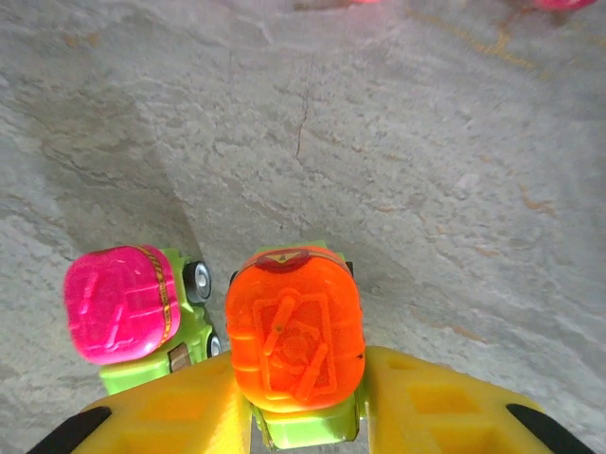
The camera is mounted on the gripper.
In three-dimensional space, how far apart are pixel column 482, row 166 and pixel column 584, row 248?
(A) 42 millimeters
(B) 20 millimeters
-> A
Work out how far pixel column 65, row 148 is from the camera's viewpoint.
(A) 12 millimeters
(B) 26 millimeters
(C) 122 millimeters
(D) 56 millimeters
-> C
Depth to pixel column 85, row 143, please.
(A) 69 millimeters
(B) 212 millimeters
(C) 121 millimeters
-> C
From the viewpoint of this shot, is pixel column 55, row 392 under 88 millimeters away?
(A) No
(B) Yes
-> A
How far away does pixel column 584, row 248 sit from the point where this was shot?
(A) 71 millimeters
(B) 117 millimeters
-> B
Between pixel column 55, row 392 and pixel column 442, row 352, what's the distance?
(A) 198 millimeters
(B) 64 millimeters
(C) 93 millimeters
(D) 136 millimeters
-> D
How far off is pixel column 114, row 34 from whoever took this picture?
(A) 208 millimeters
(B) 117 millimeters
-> B
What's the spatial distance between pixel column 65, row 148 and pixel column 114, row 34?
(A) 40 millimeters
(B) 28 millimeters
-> A
